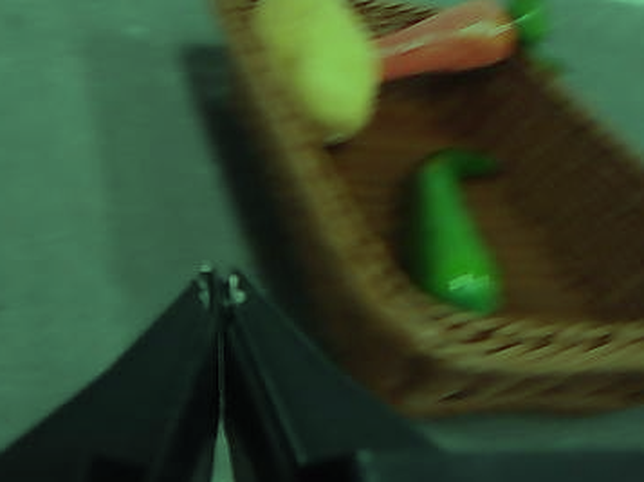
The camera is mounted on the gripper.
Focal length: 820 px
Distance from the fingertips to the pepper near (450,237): 9 in.
